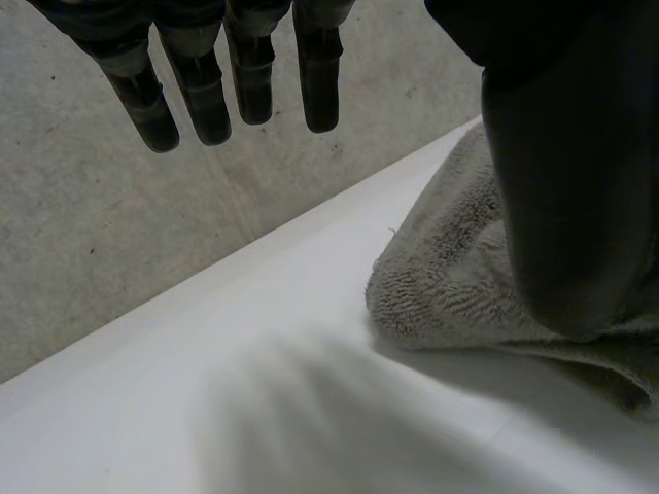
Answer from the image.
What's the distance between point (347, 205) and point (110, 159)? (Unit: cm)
34.7 centimetres
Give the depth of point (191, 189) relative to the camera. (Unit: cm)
61.2 centimetres
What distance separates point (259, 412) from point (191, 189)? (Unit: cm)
42.8 centimetres
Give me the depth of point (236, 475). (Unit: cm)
22.7 centimetres
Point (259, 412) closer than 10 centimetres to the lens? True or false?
false
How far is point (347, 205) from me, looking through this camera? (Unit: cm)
64.1 centimetres
